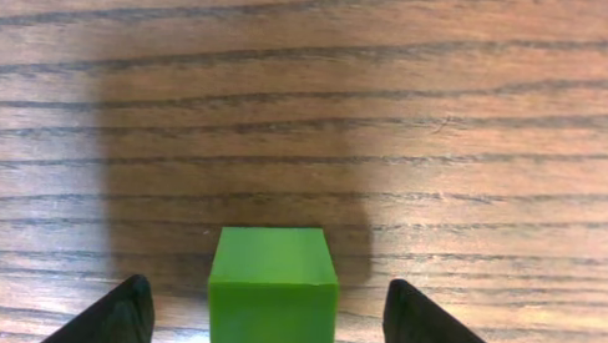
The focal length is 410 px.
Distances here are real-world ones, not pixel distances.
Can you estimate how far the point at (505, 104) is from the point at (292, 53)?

The distance is about 2.2 inches.

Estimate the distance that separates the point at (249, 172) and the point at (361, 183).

Approximately 1.2 inches.

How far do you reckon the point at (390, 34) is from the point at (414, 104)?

Best guess: 0.7 inches.

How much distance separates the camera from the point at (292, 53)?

4.0 inches.

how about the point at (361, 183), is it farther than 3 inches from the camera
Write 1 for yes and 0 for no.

1

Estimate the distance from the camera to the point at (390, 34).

About 4.0 inches.

